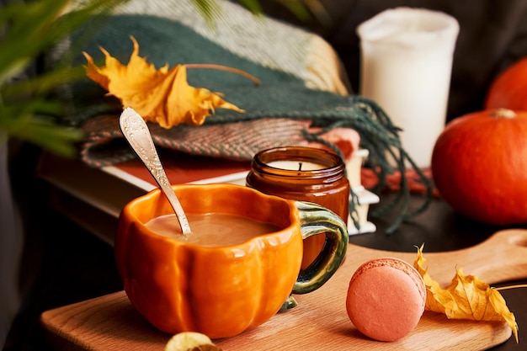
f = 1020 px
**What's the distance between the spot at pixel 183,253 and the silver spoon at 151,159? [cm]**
About 8.1 centimetres apart.

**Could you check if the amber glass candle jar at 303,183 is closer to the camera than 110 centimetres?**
yes

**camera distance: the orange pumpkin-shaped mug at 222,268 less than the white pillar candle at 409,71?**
yes

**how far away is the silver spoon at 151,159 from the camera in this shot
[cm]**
Somewhere near 64.5 centimetres.

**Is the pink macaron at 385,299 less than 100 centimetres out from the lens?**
yes

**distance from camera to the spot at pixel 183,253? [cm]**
Maybe 59.2 centimetres.

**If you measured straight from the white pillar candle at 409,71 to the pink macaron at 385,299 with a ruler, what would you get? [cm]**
Estimated: 45.8 centimetres.

